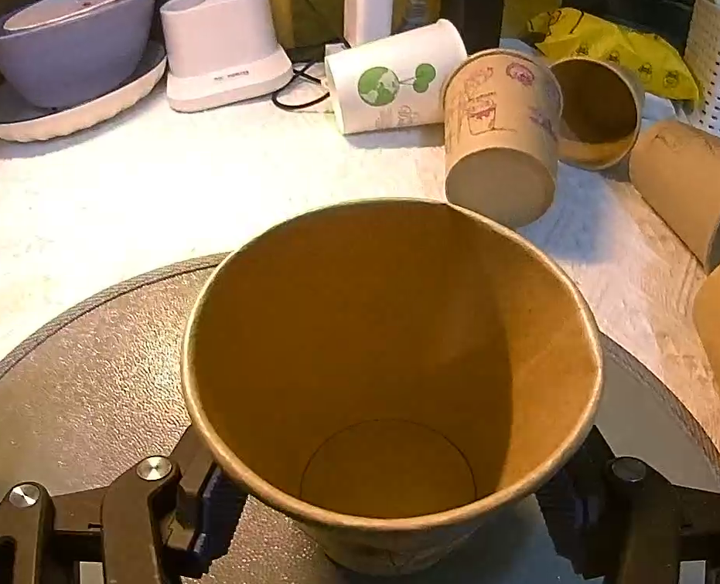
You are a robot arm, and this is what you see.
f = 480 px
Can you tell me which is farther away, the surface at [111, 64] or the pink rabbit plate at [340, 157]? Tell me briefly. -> The camera can't see the pink rabbit plate from here.
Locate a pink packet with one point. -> I can't tell, because I don't see any pink packet.
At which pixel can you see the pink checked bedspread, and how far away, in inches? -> I don't see any pink checked bedspread in this image.
